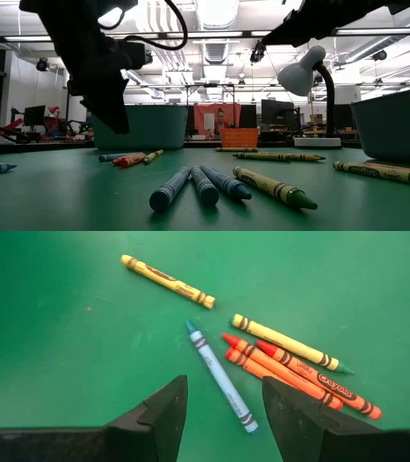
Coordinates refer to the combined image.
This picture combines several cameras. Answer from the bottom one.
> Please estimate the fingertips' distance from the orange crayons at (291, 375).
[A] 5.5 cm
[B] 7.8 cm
A
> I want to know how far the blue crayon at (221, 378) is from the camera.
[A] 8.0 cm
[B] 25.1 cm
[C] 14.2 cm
C
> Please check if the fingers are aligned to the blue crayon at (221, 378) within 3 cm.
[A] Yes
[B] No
A
